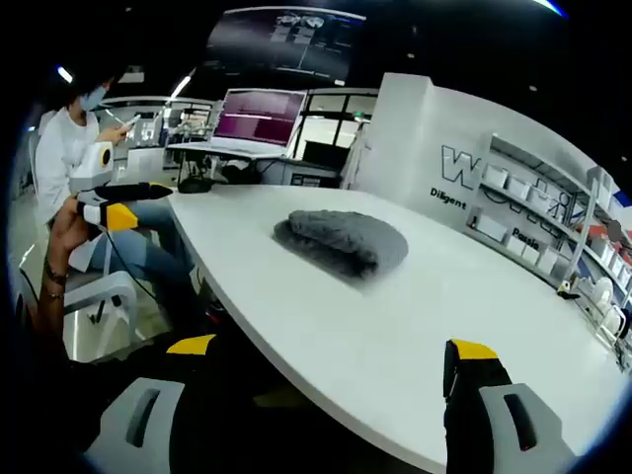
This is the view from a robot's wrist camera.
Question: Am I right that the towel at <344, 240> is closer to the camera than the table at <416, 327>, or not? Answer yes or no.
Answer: no

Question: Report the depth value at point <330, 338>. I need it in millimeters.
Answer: 182 mm

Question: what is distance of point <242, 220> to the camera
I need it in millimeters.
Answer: 381 mm

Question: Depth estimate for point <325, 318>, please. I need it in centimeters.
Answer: 20.6 cm

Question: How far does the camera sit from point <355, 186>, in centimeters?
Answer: 298.1 cm

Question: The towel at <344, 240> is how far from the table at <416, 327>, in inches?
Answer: 5.8 in

